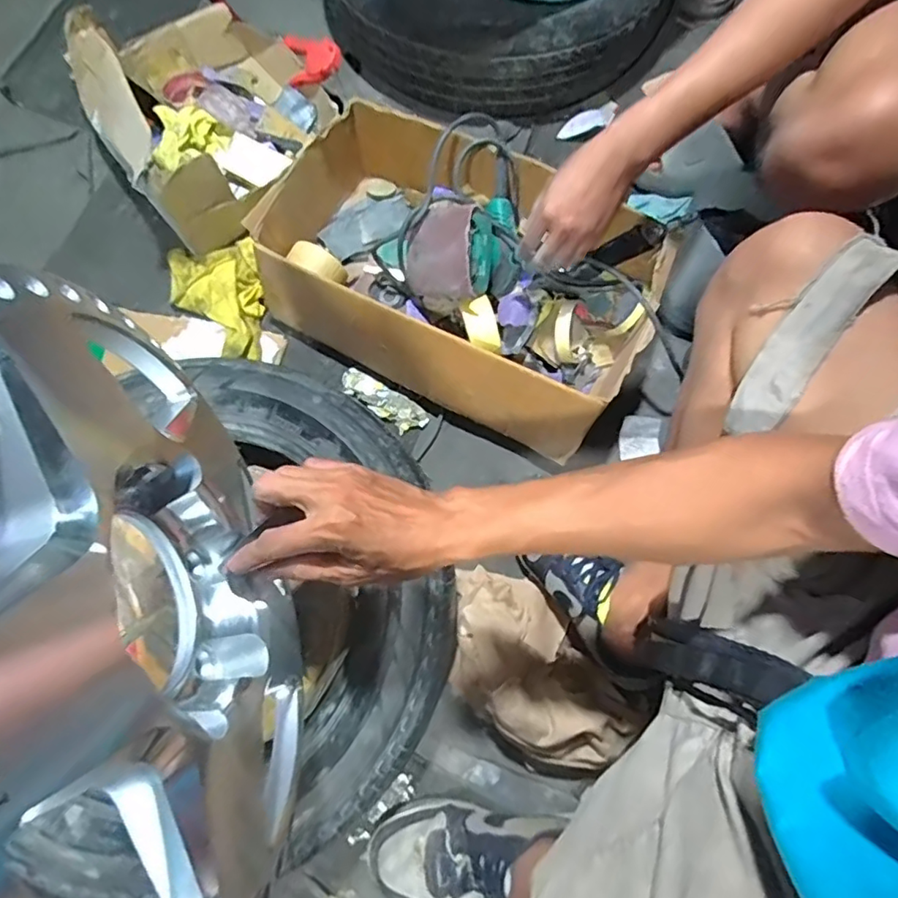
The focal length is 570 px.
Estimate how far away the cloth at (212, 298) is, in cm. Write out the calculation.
Edge pixels: (245, 237), (245, 359)
Physical size ~ 16.9 cm
Apparent size = 359 - 237 = 122 px
Distance = focal length * physical size / apparent size = 570 * 16.9 / 122 = 79.0 cm
